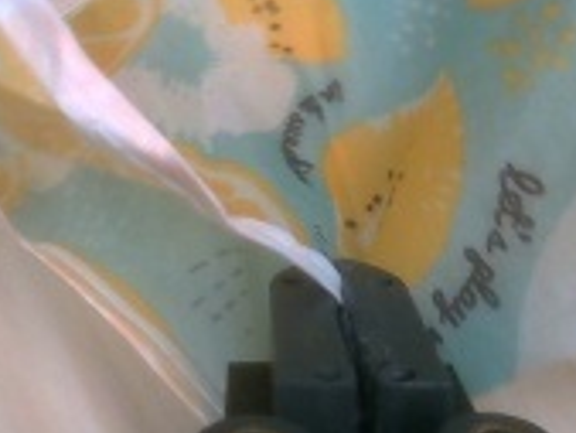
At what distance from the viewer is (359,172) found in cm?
13.0

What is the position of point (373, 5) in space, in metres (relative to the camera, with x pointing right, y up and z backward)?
(0.016, 0.039, -0.142)

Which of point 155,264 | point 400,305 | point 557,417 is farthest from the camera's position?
point 557,417

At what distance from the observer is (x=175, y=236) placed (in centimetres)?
11.2

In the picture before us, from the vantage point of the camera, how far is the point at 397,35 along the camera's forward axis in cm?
13.7

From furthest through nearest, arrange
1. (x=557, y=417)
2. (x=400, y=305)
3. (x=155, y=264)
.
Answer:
(x=557, y=417)
(x=155, y=264)
(x=400, y=305)

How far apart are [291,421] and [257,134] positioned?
67mm

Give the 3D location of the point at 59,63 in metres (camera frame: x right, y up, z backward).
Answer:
(-0.031, 0.021, -0.101)

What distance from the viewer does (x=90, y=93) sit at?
101 millimetres

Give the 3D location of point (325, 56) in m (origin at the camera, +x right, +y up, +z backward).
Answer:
(0.007, 0.030, -0.141)

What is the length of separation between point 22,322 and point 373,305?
6.8 cm

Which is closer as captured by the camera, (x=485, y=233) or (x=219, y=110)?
(x=485, y=233)

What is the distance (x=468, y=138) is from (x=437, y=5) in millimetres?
29

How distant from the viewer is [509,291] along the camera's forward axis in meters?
0.11

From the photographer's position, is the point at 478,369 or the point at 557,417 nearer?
the point at 478,369

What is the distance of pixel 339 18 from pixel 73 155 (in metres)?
0.06

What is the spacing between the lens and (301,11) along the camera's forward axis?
0.15 metres

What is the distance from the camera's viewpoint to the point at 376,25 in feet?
0.46

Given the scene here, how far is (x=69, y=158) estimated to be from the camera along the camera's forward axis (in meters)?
0.11

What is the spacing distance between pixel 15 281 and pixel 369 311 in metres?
0.07

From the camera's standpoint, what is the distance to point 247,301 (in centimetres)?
10.9

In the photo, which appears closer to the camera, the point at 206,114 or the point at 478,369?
the point at 478,369

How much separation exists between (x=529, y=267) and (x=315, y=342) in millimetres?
39
